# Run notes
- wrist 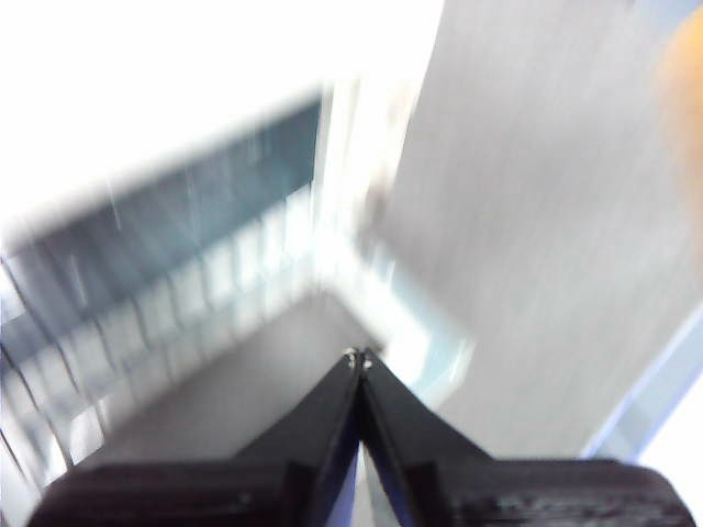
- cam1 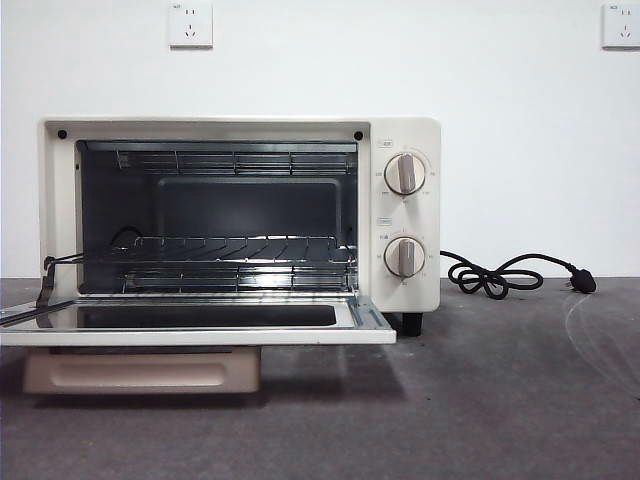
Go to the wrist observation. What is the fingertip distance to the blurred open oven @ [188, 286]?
about 0.252 m

